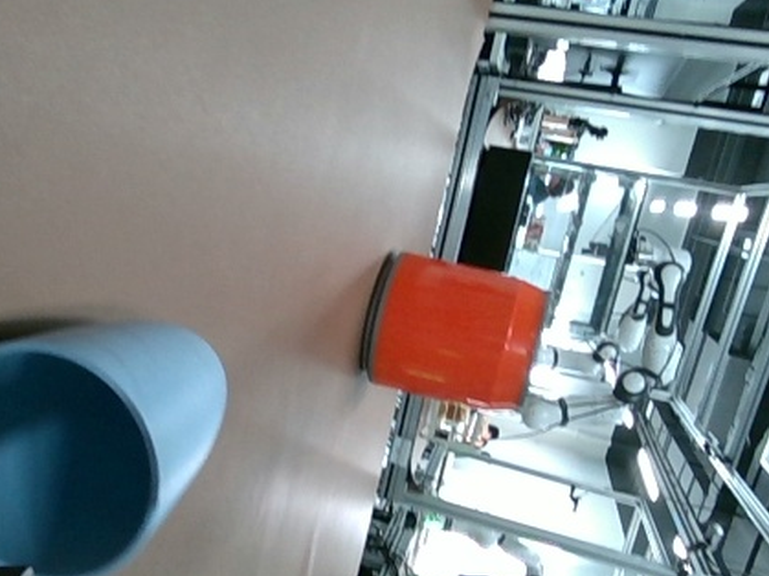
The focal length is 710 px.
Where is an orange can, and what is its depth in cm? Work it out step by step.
Pixel: (454, 331)
Opposite edges: (437, 396), (466, 266)
Span in the image = √((466 − 437)² + (396 − 266)²) = 133 px
Actual span ≈ 16.6 cm
Distance = focal length × actual span / span in the image = 710 × 16.6 / 133 = 88.6 cm
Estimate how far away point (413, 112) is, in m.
0.87
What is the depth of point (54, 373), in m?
0.27
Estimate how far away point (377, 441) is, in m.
1.27
